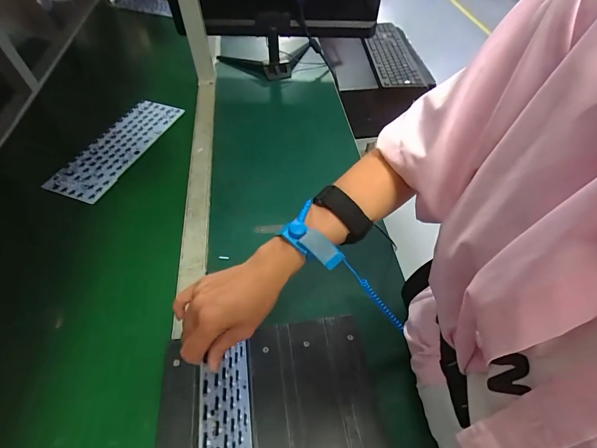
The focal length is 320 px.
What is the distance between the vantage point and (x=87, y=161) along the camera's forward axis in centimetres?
66.6

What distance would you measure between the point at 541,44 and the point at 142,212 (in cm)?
68.3

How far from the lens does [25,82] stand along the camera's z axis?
794mm

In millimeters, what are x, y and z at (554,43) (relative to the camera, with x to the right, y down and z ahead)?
(145, -102, 183)

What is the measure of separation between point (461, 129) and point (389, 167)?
0.245 ft

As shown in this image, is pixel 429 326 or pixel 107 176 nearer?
pixel 429 326

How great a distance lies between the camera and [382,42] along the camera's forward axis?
1.152m

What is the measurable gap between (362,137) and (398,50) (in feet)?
1.027

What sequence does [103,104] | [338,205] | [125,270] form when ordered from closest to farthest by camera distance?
[338,205] → [125,270] → [103,104]

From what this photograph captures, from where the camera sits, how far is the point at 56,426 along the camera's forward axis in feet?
1.901

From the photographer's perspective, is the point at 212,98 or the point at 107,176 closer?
the point at 107,176

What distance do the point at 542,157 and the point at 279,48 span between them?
33.21 inches

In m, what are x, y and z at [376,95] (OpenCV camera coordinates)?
(0.238, -0.391, 0.986)

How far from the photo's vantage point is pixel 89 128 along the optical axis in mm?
1033

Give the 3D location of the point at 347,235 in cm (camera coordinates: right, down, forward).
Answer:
(4.8, 1.1, 32.1)

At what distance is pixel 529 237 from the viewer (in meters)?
0.175

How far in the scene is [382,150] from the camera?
0.316 m

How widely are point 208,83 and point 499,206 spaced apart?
78.0 centimetres

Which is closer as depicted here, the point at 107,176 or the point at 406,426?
the point at 406,426

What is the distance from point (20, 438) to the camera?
55.3cm

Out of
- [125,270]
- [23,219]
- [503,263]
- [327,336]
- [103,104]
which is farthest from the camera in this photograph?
[103,104]

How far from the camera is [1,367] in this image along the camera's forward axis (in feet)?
1.862

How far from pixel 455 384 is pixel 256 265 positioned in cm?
21.6
